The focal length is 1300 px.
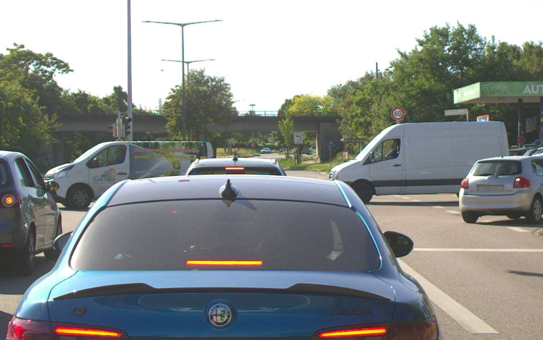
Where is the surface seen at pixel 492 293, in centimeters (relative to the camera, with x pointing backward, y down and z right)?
(-1474, 139, 251)

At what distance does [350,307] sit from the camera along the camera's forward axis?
182 inches

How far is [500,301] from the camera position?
1387cm

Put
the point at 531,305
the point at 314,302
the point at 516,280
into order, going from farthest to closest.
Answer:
the point at 516,280 → the point at 531,305 → the point at 314,302

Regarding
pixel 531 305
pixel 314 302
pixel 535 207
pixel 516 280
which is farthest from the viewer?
pixel 535 207

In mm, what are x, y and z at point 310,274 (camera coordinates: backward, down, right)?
(-4815, 384, 145)

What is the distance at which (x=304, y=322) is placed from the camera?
15.1 feet

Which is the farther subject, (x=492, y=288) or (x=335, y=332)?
(x=492, y=288)

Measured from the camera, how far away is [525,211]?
1116 inches

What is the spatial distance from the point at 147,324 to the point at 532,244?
60.8 ft

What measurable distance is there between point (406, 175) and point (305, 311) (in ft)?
122

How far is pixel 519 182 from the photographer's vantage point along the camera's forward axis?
28177mm

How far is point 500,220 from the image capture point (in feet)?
98.5

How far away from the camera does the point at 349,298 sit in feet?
15.8

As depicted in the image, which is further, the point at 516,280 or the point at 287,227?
the point at 516,280

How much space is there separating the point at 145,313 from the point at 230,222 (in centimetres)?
66

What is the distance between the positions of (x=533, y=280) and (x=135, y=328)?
12290 millimetres

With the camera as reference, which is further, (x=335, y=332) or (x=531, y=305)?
(x=531, y=305)

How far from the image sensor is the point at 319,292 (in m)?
4.76

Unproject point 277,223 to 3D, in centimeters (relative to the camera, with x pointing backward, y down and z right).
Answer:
(-521, 21, 2)

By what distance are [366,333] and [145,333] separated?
2.57 ft

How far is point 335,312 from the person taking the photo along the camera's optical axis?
15.0ft

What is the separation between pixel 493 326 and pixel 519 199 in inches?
657
